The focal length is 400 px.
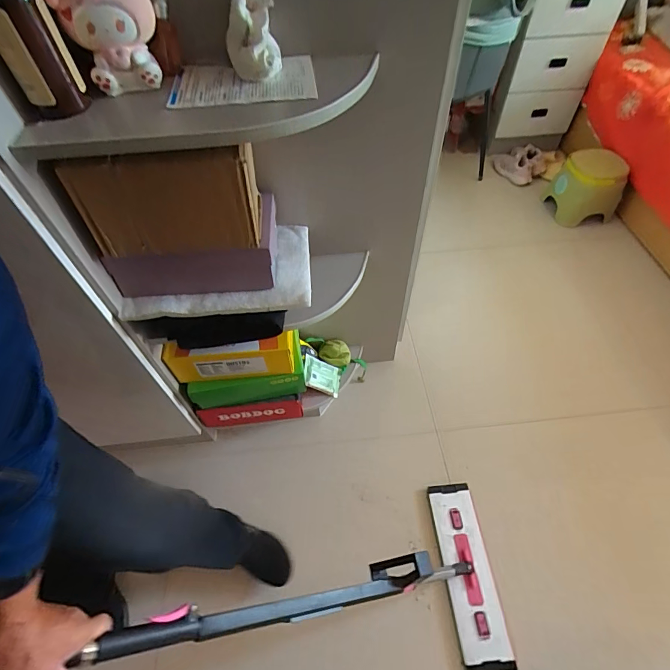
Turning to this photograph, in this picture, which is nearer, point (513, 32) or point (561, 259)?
point (513, 32)

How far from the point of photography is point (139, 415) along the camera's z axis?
42.85 inches

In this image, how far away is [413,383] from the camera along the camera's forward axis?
1.337 metres

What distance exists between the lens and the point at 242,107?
0.535 m

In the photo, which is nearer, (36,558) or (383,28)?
(36,558)

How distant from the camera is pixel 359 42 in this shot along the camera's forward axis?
0.567 metres

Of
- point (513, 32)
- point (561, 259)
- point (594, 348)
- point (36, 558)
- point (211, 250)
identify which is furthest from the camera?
point (561, 259)

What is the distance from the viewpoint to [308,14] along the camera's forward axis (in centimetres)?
49.8

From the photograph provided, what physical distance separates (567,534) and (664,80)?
1906 mm

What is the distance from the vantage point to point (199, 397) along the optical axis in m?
1.004

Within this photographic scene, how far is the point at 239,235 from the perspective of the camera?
2.118 ft

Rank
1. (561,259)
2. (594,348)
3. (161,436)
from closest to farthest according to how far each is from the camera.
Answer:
1. (161,436)
2. (594,348)
3. (561,259)

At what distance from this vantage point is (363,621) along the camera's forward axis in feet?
3.370

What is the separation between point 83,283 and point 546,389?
134.7 cm

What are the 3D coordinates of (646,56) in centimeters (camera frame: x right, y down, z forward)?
(135.5, -121.1, 172.2)

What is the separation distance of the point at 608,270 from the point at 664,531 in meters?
1.053

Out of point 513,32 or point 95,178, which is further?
point 513,32

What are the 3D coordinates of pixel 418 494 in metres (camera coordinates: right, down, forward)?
(0.240, 0.459, 1.140)

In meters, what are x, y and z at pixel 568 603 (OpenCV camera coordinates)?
(0.641, 0.736, 1.084)

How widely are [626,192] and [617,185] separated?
0.080 metres

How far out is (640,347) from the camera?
161.0 cm

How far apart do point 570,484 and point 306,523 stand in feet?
2.722

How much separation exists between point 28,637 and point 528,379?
4.468 feet
